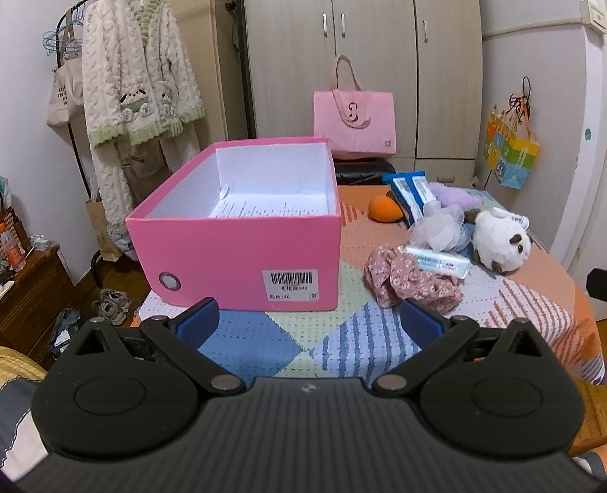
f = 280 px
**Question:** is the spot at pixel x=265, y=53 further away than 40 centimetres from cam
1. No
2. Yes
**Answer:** 2

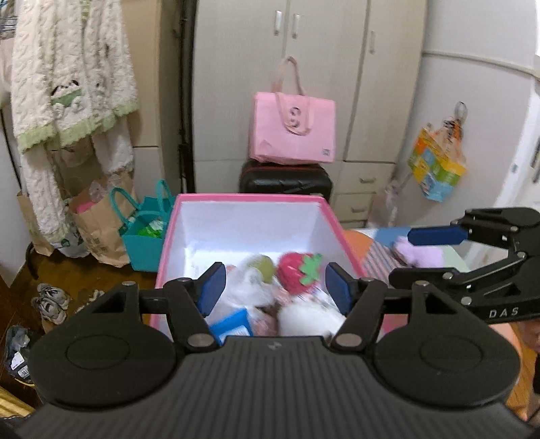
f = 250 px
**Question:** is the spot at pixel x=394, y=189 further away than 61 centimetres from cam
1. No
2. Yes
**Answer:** 2

